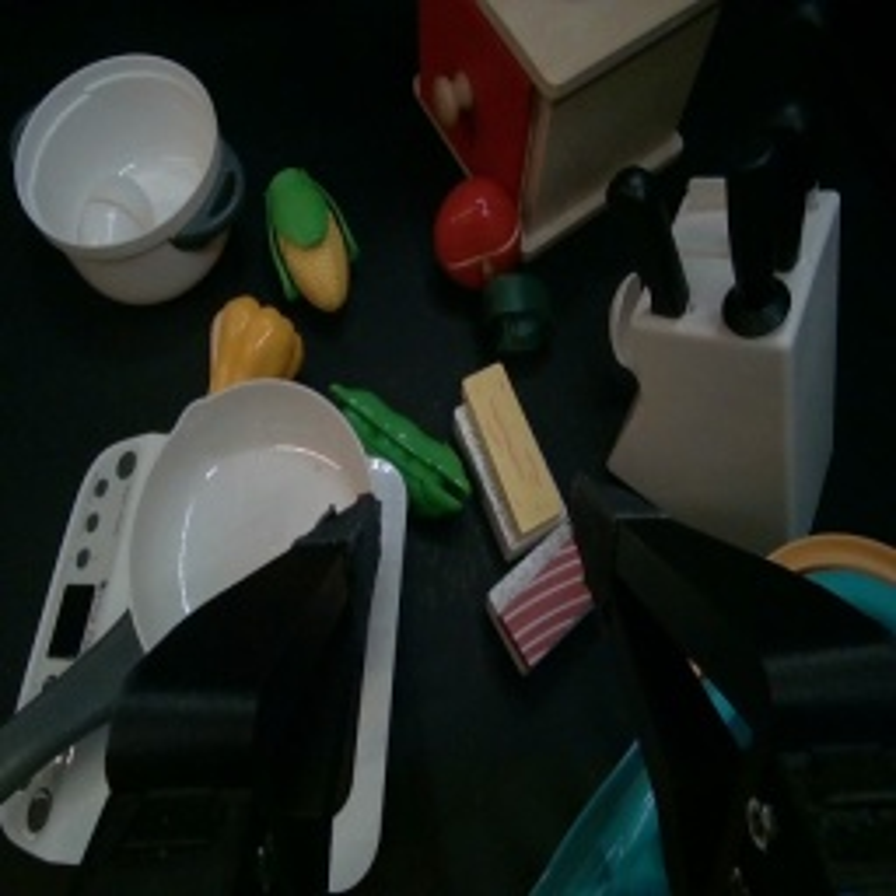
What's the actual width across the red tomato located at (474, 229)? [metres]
I'd estimate 0.049 m.
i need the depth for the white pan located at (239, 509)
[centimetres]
26.7 cm, roughly.
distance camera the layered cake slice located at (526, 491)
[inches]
That's 11.4 in.
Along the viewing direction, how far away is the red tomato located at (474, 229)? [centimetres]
It's 33.1 cm away.
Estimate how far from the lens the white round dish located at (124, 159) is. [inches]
I'd estimate 14.2 in.
